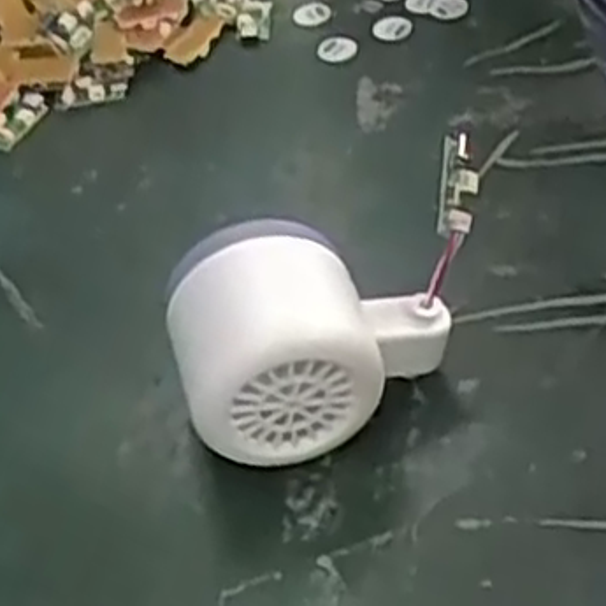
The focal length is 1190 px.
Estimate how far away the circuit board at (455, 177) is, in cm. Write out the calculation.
Edges: (453, 133), (445, 235)
Actual span ≈ 3.2 cm
Span in the image = sqrt((453 - 445)^2 + (235 - 133)^2) = 102 px
Depth = focal length * actual span / span in the image = 1190 * 3.2 / 102 = 37.3 cm
